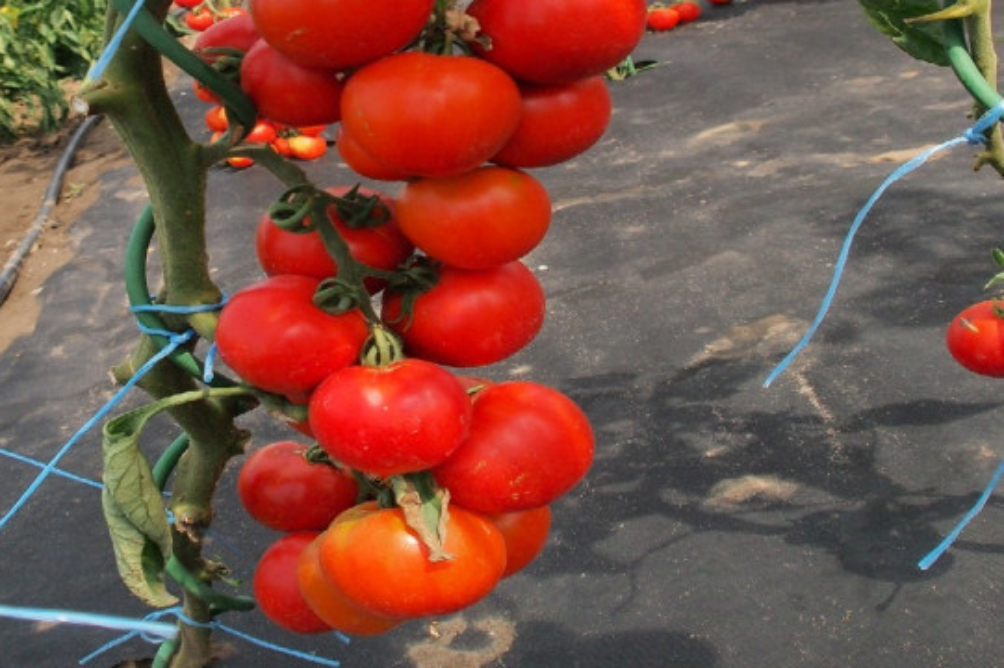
Along whichever side is longest, how long is the green leaf at pixel (136, 509)? Reply in plain English. 0.105 meters or so.
Edge to edge, how wide is the green leaf at pixel (136, 509)? Reply in plain English. It's about 0.034 meters across.
